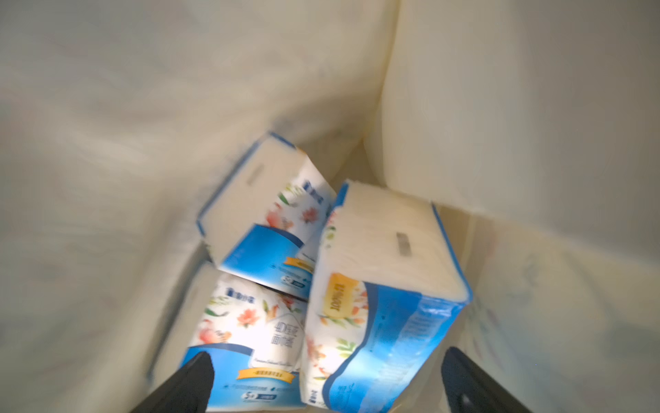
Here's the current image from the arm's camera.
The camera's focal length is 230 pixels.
> Is it the spot at pixel (328, 395) or the spot at pixel (271, 286) that's closer to the camera? Reply in plain English.
Comparing the spot at pixel (328, 395) with the spot at pixel (271, 286), the nearer to the camera is the spot at pixel (328, 395).
> Is it the spot at pixel (234, 320) or the spot at pixel (363, 295) that's closer to the camera? Reply in plain English.
Comparing the spot at pixel (234, 320) with the spot at pixel (363, 295), the nearer to the camera is the spot at pixel (363, 295).
> Is it the spot at pixel (334, 376) or the spot at pixel (268, 334) that's closer to the camera? Reply in plain English.
Comparing the spot at pixel (334, 376) with the spot at pixel (268, 334), the nearer to the camera is the spot at pixel (334, 376).
> Tell me if the spot at pixel (211, 277) is beyond 0.1 m from the camera.
yes
> Say how far the spot at pixel (234, 320) is from the spot at pixel (268, 334). (in m) Reply in plain English.
Going straight from the spot at pixel (234, 320) to the spot at pixel (268, 334) covers 0.027 m.
> How much is the distance from the spot at pixel (271, 286) to the spot at pixel (211, 277) in m? Reply in plain English.
Measured point to point, the spot at pixel (271, 286) and the spot at pixel (211, 277) are 0.043 m apart.
